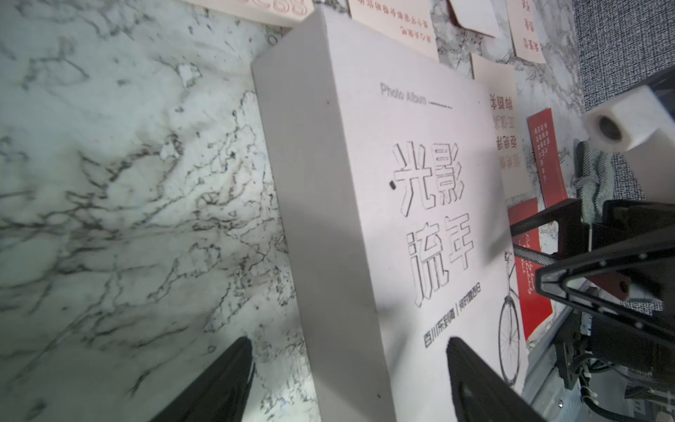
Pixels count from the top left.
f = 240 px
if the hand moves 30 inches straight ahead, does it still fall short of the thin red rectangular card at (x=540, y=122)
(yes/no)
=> no
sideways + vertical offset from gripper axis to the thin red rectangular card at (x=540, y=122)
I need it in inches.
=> 10.6 inches right and 1.9 inches up
